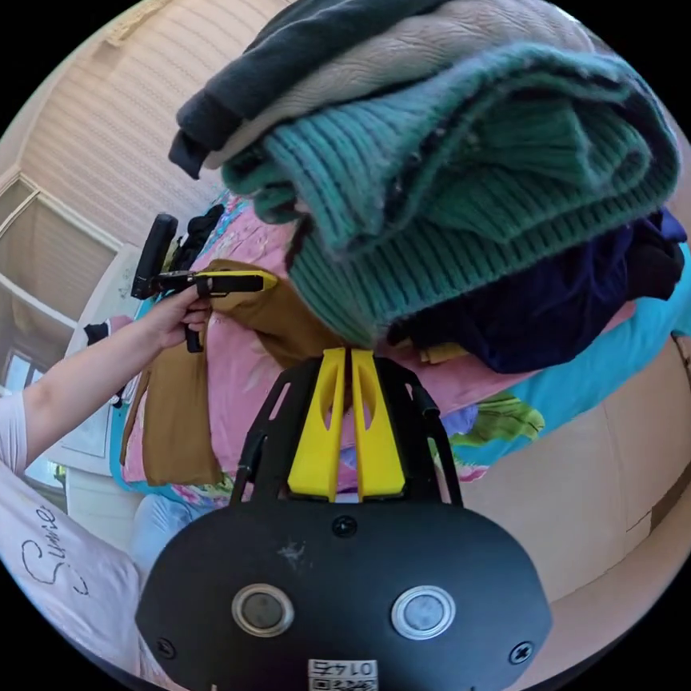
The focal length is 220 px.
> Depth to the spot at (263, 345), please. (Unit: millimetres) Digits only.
291
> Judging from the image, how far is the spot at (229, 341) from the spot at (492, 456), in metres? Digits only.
0.391
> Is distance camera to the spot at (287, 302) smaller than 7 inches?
no
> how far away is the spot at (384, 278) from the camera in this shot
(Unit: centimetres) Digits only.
11.2
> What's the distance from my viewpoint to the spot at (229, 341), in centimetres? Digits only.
34.6
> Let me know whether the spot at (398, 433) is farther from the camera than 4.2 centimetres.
yes
